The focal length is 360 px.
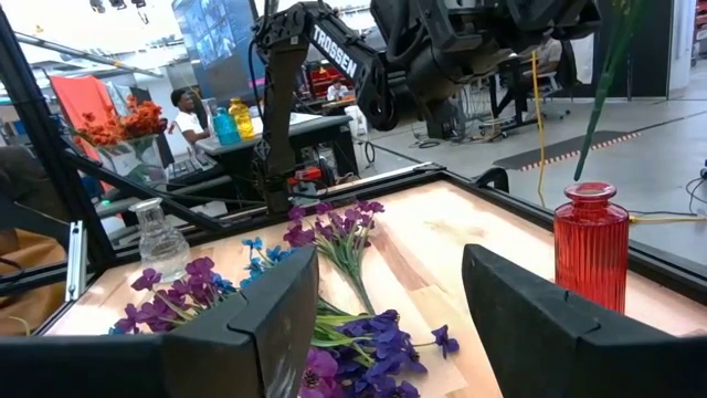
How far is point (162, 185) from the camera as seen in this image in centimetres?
106.4

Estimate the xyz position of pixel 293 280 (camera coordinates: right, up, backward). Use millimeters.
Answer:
(-14, -17, -79)

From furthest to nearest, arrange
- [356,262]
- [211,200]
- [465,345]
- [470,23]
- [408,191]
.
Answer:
[211,200]
[408,191]
[356,262]
[465,345]
[470,23]

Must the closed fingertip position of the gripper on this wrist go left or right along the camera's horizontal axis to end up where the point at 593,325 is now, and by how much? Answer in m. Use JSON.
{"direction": "right", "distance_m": 0.029}

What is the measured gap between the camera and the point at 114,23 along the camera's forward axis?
13.943ft

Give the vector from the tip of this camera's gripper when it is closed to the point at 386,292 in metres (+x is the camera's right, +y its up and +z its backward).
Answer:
(0.022, -0.090, -0.327)

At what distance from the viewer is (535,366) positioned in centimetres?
7.0

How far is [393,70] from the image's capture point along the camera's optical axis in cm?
38.1

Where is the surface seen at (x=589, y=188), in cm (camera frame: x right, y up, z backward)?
(18.2, 1.1, -28.1)

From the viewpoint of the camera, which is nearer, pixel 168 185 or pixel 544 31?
pixel 544 31

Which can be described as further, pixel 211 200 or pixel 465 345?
pixel 211 200

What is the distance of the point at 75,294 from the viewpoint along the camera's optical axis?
1.993ft

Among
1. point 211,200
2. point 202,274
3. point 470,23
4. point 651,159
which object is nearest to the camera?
point 470,23

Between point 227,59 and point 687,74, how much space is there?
21.604 feet

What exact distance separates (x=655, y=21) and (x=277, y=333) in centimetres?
682.7

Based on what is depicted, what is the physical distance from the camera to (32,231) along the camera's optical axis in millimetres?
1325

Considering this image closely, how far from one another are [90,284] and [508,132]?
5.470 metres

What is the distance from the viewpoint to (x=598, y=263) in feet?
0.906

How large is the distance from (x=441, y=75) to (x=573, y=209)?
0.165 m

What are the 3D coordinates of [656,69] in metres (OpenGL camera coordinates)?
(4.225, 1.901, -5.030)

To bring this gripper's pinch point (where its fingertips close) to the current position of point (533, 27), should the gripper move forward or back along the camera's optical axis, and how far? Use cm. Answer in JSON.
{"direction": "forward", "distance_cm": 14.1}

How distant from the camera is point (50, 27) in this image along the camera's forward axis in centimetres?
406.7

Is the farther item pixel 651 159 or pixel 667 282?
pixel 651 159

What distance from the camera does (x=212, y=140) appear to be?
1.181 metres

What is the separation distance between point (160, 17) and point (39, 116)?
4.716m

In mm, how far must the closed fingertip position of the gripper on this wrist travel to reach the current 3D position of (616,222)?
243

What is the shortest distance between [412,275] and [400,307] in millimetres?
67
